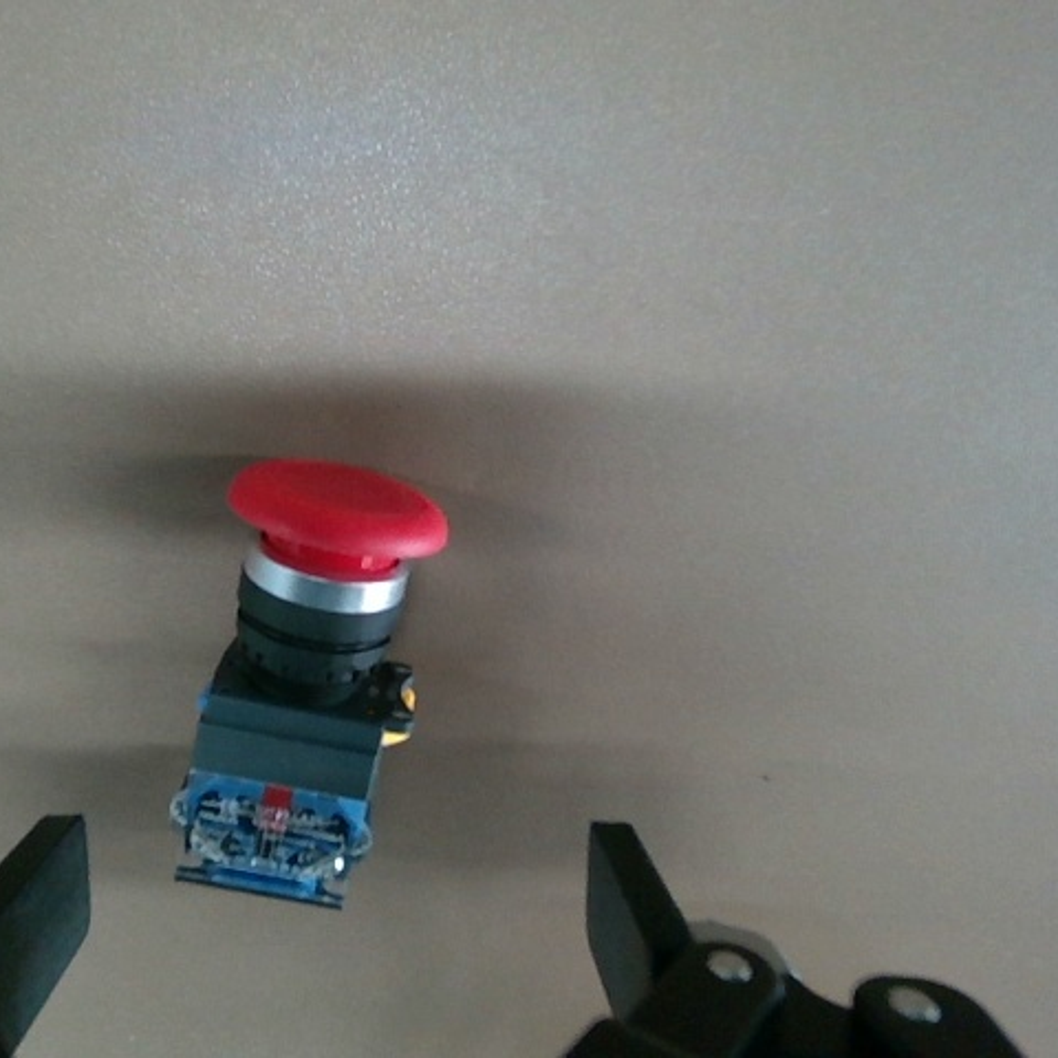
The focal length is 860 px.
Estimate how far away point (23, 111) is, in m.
0.150
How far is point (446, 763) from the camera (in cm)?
18.4
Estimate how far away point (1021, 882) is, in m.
0.193
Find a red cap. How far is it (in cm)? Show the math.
Location: (331, 519)
Endpoints: (228, 497), (443, 545)
Size in the image = √((443 − 228)² + (545 − 497)²) = 220 px
Actual size ≈ 3.7 cm
Distance = focal length × actual size / size in the image = 860 × 3.7 / 220 = 14.5 cm
